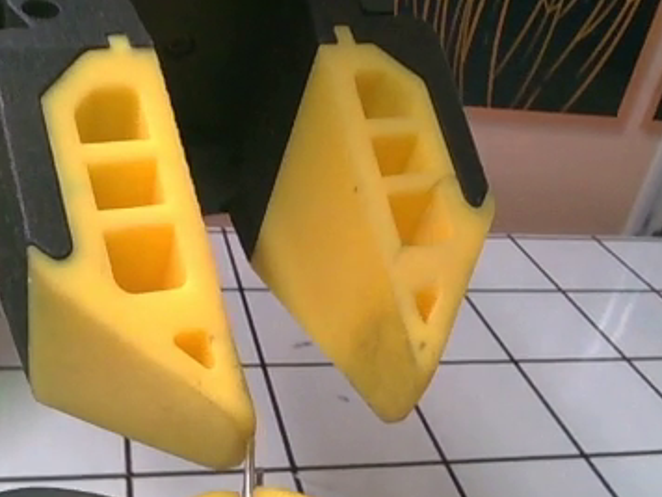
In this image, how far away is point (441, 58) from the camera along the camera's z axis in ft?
0.464

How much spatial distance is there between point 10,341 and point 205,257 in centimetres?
44.8

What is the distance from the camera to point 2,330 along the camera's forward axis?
50.4 cm

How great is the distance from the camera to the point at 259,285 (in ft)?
2.042

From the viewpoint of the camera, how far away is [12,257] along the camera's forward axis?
10.8 centimetres

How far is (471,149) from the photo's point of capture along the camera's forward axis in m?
0.135

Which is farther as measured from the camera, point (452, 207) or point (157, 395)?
point (452, 207)

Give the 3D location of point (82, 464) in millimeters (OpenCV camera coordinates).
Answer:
(-146, 127, 415)

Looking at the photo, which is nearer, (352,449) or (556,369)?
(352,449)

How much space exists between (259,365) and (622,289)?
384 mm

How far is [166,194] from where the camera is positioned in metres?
0.106

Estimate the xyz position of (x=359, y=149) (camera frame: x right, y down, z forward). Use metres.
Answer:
(0.005, -0.016, 0.125)

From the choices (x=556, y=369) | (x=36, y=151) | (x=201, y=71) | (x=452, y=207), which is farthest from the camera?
(x=556, y=369)

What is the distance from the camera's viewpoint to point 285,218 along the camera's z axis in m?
0.150

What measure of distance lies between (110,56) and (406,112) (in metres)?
0.053

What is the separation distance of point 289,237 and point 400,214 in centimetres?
3.0

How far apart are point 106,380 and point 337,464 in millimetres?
376

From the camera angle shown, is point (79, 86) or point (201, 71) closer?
point (79, 86)

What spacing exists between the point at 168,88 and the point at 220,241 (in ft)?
1.745

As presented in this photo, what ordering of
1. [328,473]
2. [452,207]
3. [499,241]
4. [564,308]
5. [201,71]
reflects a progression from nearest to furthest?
[452,207], [201,71], [328,473], [564,308], [499,241]

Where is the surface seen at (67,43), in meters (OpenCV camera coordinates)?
(-0.041, -0.032, 0.111)

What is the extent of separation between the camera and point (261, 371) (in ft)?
1.714

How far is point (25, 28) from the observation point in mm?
111
